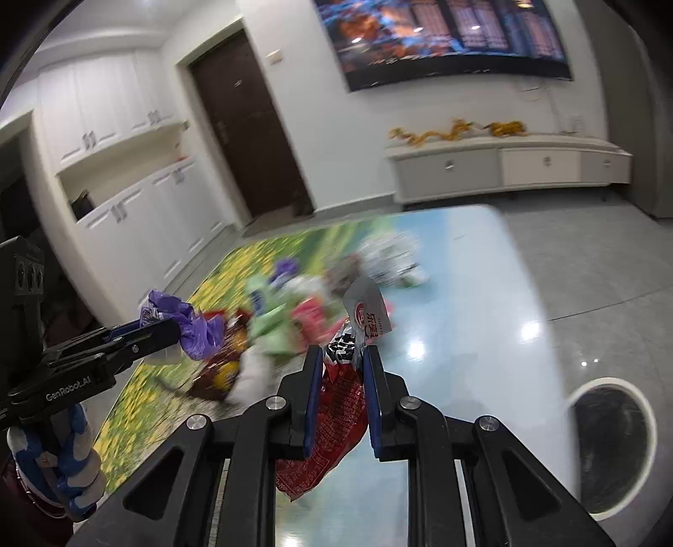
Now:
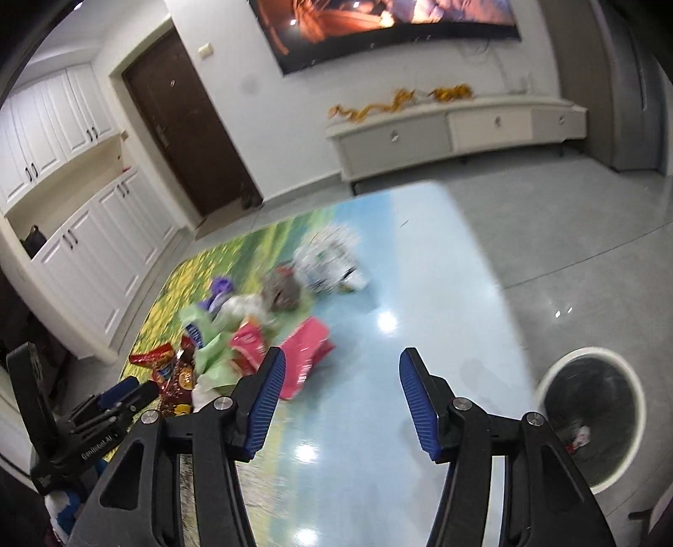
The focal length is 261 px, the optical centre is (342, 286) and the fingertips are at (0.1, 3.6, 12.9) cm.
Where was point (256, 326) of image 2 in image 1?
[319, 303]
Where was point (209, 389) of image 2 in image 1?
[262, 352]
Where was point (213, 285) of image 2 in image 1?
[276, 266]
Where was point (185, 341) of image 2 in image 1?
[243, 309]
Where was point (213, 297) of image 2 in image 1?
[276, 275]
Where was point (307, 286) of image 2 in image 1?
[369, 276]
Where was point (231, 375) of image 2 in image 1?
[287, 344]
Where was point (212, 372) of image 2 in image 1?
[268, 338]
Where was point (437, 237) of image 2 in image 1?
[487, 251]
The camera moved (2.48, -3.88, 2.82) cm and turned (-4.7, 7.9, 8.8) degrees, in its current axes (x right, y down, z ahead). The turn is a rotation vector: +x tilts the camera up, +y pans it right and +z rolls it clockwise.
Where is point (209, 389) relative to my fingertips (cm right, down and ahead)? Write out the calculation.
In image 1: (262, 352)
Lens distortion: too large to triangulate
Estimated depth ≈ 21.6 cm
Right of the camera ≈ -12.9 cm
Down from the camera ≈ 10.0 cm
From the fingertips = (right, down, depth) − fingertips = (-12.9, 10.0, 21.6) − (0.1, 3.6, 12.9) = (-13.0, 6.4, 8.7) cm
Between the fingers? no
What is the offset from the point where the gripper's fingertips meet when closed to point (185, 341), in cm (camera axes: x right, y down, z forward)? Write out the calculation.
In image 1: (243, 309)
Lens distortion: too large to triangulate
Estimated depth ≈ 26.9 cm
Right of the camera ≈ -18.9 cm
Down from the camera ≈ 6.6 cm
From the fingertips = (right, down, depth) − fingertips = (-18.9, 6.6, 26.9) − (0.1, 3.6, 12.9) = (-19.0, 3.0, 14.0) cm
Between the fingers? no
